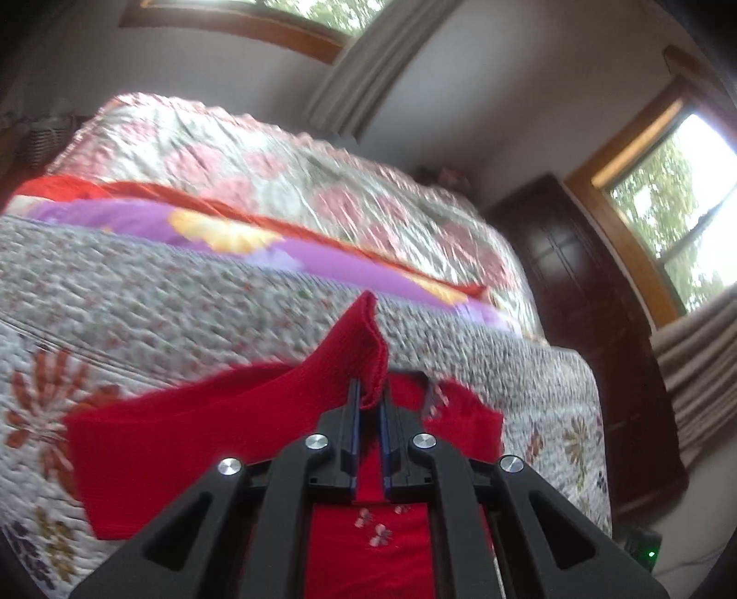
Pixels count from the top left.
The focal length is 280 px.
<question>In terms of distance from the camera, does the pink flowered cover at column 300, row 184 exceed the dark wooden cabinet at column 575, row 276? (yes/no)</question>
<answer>No.</answer>
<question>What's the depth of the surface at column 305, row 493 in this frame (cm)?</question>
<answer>The surface at column 305, row 493 sits about 5.9 centimetres away.</answer>
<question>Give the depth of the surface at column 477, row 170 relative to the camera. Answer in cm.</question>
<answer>The depth is 180.3 centimetres.</answer>
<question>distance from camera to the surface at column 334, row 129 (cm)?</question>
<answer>Its depth is about 134.3 centimetres.</answer>
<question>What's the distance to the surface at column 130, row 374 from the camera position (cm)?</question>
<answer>Looks like 20.9 centimetres.</answer>
